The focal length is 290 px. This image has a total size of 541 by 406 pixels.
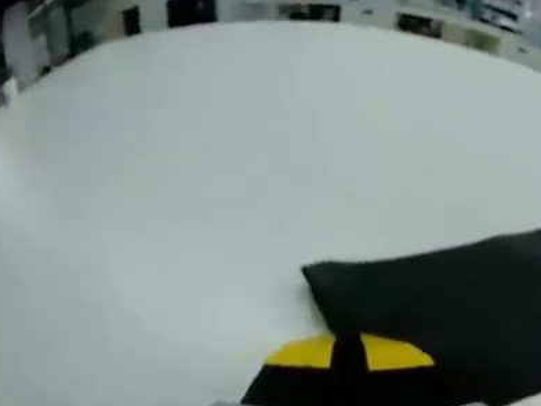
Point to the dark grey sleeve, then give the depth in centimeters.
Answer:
(500, 303), 11.1 centimeters

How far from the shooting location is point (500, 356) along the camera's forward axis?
0.091 meters

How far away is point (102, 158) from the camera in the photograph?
27.1 cm

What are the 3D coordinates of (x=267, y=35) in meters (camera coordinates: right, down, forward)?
(-0.031, -0.414, 0.651)

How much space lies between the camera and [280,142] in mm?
247

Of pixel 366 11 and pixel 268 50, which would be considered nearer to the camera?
pixel 268 50

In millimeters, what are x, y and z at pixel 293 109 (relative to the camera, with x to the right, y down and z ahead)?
(21, -97, 297)

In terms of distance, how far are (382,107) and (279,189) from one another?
0.176m

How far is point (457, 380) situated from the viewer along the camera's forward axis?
0.298 feet

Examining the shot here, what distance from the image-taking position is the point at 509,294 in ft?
0.368

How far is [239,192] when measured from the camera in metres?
0.203

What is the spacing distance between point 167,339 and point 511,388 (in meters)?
0.165

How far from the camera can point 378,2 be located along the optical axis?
61.31 inches

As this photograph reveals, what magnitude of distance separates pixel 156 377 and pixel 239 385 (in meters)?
0.041

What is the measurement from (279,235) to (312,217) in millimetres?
24

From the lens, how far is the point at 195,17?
1813mm

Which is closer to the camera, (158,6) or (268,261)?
(268,261)

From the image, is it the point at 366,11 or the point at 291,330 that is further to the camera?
the point at 366,11
